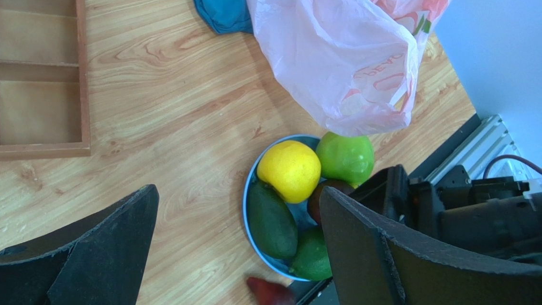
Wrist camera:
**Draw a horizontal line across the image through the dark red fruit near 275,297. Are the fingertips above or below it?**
above

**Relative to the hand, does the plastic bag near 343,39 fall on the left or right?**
right

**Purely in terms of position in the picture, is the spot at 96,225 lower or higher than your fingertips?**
lower

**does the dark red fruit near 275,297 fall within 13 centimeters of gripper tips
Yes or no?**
no

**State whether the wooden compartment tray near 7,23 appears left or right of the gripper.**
left

